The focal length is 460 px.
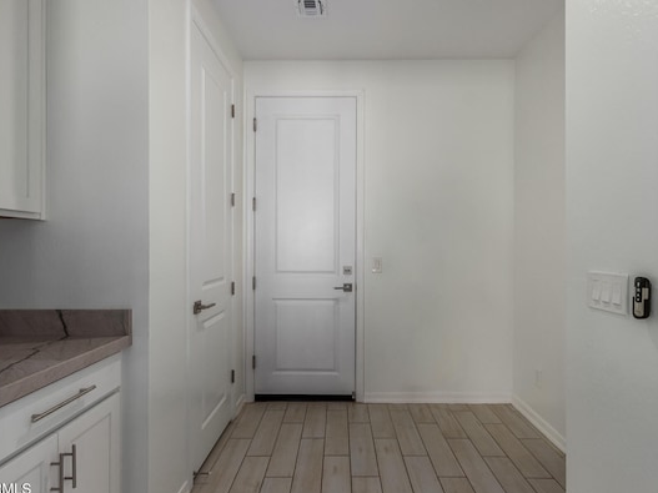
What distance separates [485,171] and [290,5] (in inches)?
70.9

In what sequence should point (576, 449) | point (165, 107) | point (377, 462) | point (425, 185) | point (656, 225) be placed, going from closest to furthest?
point (656, 225) < point (576, 449) < point (165, 107) < point (377, 462) < point (425, 185)

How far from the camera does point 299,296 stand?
11.5 feet

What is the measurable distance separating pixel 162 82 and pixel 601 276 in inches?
68.6

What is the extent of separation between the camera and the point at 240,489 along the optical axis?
2236 millimetres

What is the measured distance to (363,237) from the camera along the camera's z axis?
3.45m

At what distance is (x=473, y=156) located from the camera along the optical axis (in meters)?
3.43

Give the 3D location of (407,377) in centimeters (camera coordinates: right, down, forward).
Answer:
(60, 100, 346)

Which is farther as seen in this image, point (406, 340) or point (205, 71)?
point (406, 340)

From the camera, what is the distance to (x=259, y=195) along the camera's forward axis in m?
3.49

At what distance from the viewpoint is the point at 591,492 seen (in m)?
1.35

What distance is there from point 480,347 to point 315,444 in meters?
1.48

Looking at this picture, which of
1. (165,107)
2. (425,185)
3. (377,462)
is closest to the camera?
(165,107)

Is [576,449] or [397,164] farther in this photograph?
[397,164]

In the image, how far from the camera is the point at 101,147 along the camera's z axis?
1.73m

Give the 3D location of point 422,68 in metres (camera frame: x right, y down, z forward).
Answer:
(0.71, -1.35, 3.44)

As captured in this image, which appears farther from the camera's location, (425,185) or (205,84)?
(425,185)

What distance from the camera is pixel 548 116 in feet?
9.37

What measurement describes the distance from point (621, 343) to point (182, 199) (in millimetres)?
1796

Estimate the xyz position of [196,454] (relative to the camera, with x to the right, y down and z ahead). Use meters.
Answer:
(-0.67, 1.06, 2.34)

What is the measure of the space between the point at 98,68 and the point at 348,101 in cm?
207

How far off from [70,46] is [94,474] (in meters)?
1.50

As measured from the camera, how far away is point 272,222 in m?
3.50
